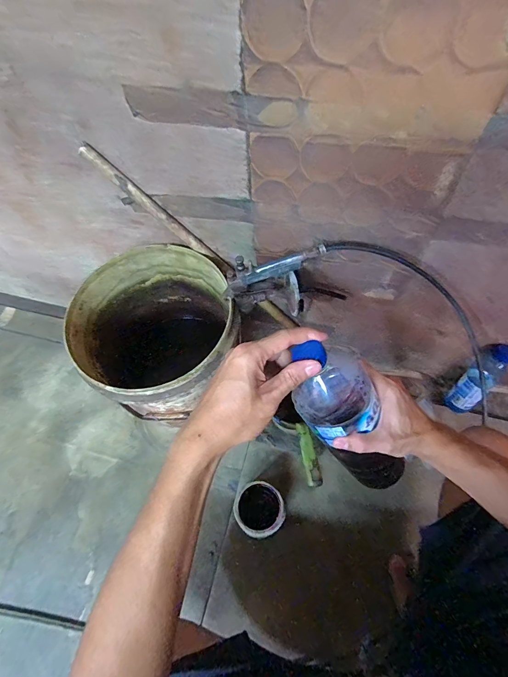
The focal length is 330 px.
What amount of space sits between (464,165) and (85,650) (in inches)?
25.47

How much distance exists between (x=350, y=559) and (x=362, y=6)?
892 mm

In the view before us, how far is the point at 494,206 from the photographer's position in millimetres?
495

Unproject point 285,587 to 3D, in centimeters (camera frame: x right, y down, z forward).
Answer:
(6.6, 52.9, 70.5)

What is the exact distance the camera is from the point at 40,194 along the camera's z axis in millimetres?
649

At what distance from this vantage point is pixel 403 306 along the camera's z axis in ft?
2.299

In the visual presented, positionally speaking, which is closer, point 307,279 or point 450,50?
point 450,50

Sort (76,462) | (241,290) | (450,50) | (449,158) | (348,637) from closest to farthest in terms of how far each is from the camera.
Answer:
(450,50) → (449,158) → (241,290) → (348,637) → (76,462)

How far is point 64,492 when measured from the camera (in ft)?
2.584

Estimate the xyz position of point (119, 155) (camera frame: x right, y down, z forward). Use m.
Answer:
(-0.220, -0.299, 0.540)

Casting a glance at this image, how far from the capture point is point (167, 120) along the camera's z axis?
18.84 inches

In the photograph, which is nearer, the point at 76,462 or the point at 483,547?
the point at 483,547

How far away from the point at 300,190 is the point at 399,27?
0.712 feet

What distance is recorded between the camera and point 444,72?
1.194 ft

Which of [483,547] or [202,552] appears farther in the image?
[202,552]

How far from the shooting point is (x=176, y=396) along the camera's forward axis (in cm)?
56.8

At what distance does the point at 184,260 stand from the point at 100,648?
0.604 meters

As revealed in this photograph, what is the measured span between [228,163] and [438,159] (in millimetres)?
300

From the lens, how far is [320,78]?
39.5 centimetres

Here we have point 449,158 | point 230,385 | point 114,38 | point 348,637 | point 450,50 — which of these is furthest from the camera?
point 348,637

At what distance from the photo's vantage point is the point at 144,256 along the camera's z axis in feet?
2.254

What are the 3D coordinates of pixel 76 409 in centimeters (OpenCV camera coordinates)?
(-51.1, 20.3, 95.6)

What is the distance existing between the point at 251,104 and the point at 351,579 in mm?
874
